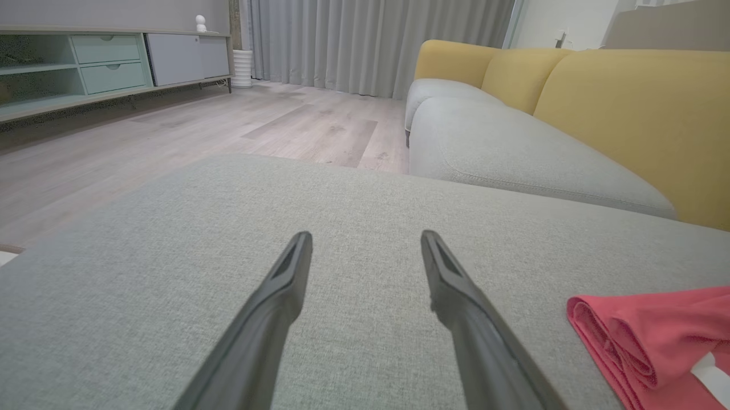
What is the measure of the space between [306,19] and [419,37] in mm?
1347

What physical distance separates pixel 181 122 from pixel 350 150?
1.115 meters

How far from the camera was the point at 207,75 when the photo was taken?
2.323m

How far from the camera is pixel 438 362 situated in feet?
0.574

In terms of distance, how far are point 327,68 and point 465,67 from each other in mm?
1766

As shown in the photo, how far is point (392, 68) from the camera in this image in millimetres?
3388

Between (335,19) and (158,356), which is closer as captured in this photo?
(158,356)

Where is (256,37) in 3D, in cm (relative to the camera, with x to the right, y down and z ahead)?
(-133.3, -224.4, 340.0)

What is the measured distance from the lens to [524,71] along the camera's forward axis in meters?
1.672

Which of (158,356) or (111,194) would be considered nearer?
(158,356)

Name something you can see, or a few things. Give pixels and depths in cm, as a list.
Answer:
- wood floor (228, 124): 181.6 cm
- pale green cabinet (85, 63): 135.6 cm
- garment (644, 336): 16.7 cm
- grey curtain (370, 40): 327.0 cm

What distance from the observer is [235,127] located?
5.805ft

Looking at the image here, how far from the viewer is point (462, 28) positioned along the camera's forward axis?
3.106 metres

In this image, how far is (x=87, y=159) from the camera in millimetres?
1183

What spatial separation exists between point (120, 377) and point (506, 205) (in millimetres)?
405

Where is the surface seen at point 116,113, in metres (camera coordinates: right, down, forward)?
(-1.662, -0.708, 1.804)

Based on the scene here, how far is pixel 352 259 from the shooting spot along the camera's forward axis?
0.243 meters
